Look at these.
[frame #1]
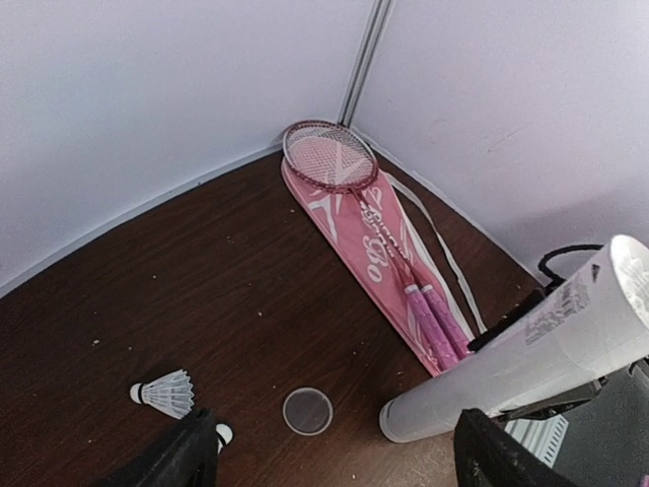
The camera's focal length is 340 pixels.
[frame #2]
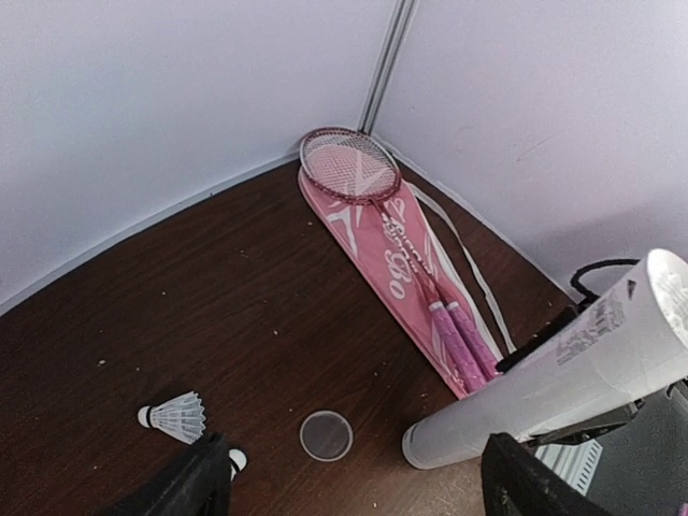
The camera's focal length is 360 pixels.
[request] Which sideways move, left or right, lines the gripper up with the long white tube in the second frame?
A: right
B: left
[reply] A
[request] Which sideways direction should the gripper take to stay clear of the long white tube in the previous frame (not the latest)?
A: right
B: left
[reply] B
